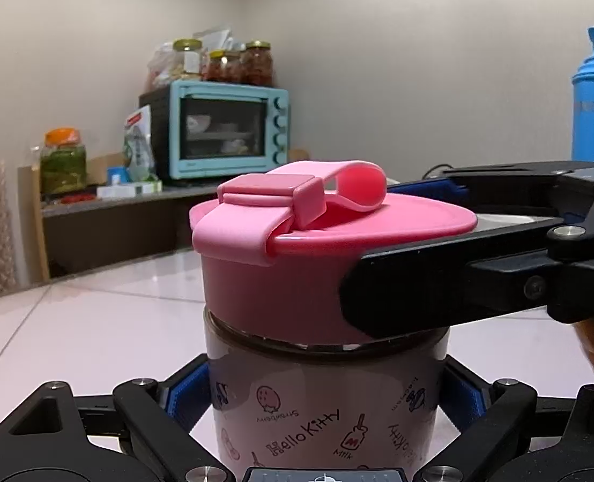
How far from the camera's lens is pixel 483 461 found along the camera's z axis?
60mm

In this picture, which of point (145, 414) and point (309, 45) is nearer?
point (145, 414)

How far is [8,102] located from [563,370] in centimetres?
134.3

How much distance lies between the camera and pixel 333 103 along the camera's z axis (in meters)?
1.19

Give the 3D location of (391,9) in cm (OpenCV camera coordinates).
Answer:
(25.8, -67.2, 99.8)

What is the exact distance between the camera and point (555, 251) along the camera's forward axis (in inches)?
2.97

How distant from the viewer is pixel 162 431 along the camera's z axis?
7.6 centimetres

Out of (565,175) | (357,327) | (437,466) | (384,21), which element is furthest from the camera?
(384,21)

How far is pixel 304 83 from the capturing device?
1.25 metres

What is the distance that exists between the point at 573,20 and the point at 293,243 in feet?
3.37

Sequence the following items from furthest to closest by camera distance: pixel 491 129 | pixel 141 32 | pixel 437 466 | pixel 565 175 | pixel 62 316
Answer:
pixel 141 32 → pixel 491 129 → pixel 62 316 → pixel 565 175 → pixel 437 466

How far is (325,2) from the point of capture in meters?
1.14

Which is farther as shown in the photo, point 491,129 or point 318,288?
point 491,129

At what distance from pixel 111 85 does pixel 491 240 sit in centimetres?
133.0

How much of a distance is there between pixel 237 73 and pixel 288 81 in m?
0.20

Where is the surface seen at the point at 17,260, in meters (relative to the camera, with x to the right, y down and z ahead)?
(-0.818, 0.043, 0.962)

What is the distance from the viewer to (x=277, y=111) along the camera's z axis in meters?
1.26

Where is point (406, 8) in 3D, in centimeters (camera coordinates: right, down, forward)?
(29.5, -66.3, 96.9)

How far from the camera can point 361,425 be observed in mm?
87

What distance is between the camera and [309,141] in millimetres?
1282

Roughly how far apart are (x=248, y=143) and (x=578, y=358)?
1146 millimetres

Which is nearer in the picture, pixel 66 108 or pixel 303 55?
pixel 66 108

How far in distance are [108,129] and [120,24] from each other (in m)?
0.36
